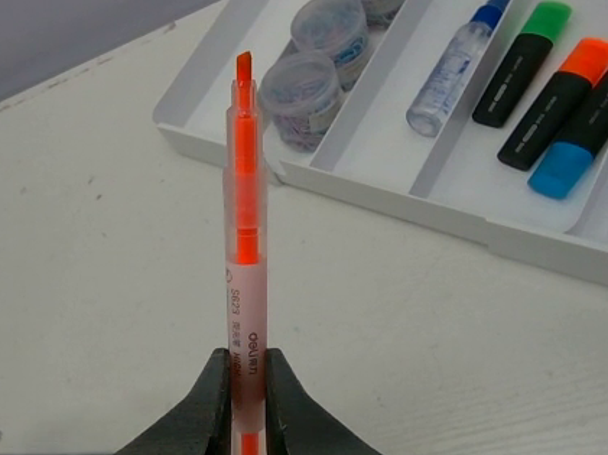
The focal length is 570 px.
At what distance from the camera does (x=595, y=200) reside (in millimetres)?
371

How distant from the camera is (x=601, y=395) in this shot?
32.3cm

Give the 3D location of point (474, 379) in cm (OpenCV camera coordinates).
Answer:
(10.4, 9.3, 34.8)

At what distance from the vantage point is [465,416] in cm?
33.8

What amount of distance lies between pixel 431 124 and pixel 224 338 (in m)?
0.218

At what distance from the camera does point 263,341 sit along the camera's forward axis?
0.443ft

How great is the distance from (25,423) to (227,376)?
0.396 metres

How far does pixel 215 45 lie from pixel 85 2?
0.196 m

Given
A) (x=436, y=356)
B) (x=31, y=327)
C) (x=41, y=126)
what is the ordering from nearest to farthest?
(x=436, y=356)
(x=31, y=327)
(x=41, y=126)

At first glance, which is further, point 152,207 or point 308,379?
point 152,207

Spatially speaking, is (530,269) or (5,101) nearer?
(530,269)

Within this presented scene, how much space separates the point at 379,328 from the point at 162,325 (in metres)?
0.173

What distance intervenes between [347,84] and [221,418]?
409mm

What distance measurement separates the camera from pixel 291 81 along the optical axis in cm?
45.1

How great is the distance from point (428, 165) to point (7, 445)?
39.5 centimetres

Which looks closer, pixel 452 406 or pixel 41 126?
pixel 452 406

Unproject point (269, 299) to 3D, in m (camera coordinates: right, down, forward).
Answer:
(-0.026, 0.054, 0.422)

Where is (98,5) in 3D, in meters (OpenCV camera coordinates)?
(-0.229, -0.248, 0.639)

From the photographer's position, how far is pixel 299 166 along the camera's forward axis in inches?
16.83

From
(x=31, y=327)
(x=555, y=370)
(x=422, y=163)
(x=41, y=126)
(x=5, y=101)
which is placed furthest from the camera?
(x=5, y=101)

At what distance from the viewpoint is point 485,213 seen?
39.6 cm

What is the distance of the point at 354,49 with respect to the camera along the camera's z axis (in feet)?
1.527

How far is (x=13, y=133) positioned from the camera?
0.639 metres
